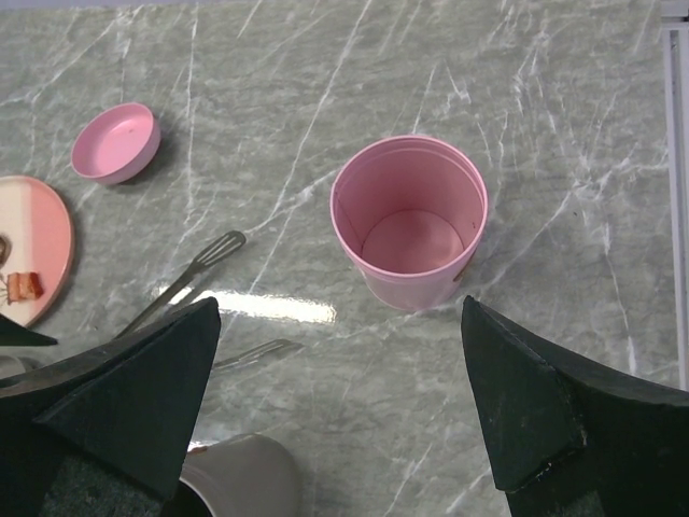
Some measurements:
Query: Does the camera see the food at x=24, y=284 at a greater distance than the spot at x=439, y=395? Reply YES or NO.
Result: YES
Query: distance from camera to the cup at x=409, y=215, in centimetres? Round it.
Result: It's about 44 centimetres away.
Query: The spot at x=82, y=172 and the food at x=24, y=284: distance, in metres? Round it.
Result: I get 0.15 metres.
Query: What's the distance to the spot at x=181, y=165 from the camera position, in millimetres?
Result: The camera is 512 millimetres from the spot at x=181, y=165.
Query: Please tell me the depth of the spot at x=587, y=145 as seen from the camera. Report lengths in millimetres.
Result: Roughly 436 millimetres.
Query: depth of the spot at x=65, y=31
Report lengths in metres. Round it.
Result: 0.60 metres from the camera.
